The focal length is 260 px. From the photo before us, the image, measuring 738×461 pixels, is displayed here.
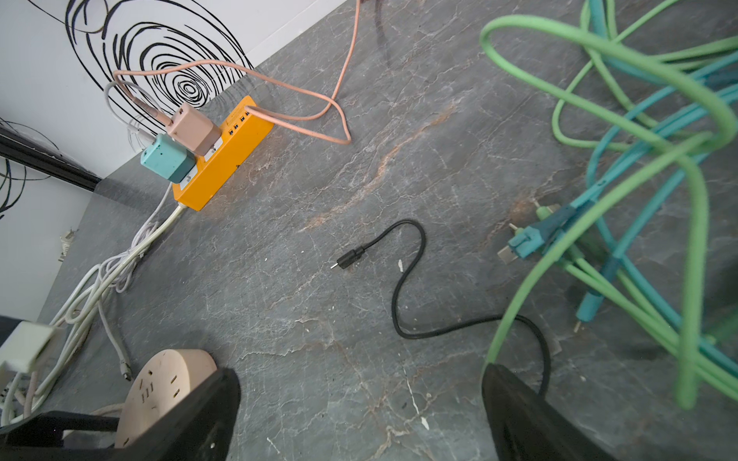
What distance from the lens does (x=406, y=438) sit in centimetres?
15.3

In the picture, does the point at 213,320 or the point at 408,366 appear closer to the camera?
the point at 408,366

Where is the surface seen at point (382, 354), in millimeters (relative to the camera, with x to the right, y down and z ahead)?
(8, 78, 176)

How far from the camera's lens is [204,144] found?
0.328 m

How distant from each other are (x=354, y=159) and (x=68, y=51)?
599 mm

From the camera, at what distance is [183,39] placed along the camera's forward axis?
44.0 cm

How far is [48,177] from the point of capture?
0.607m

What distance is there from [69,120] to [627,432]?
0.937 meters

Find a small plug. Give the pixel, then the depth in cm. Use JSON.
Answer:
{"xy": [347, 258], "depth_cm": 20.4}

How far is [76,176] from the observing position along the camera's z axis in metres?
0.639

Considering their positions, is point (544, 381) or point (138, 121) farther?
point (138, 121)

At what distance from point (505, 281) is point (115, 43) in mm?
681

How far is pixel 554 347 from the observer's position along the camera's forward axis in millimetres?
138

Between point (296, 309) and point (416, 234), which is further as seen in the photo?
point (296, 309)

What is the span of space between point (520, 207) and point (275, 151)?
0.893 ft

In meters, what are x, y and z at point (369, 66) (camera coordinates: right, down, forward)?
(-0.001, -0.172, 0.293)

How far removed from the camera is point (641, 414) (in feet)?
0.387

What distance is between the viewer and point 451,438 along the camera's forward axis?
5.67 inches
